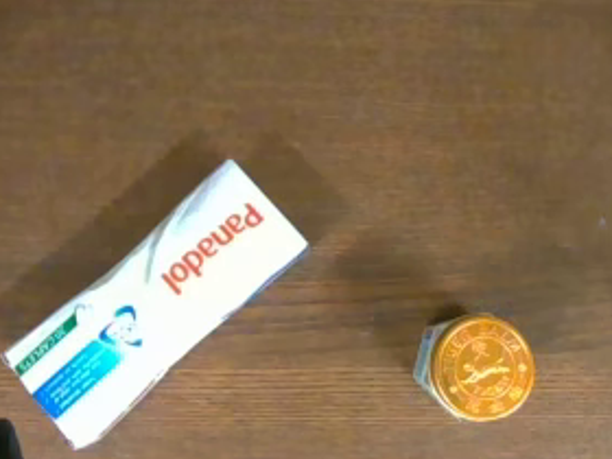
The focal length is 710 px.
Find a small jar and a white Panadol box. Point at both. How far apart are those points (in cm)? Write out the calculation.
Small jar: pixel (473, 370), depth ~ 26.9 cm
White Panadol box: pixel (99, 352), depth ~ 27.8 cm
Gap in the image plane ~ 14.6 cm
Depth gap = 27.8 - 26.9 = 0.9 cm
Total distance = sqrt(gap in the image plane**2 + depth gap**2) = sqrt(14.6**2 + 0.9**2) = 14.6 cm
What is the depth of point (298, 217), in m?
0.328
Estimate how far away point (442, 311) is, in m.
0.324
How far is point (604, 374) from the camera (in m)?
0.324
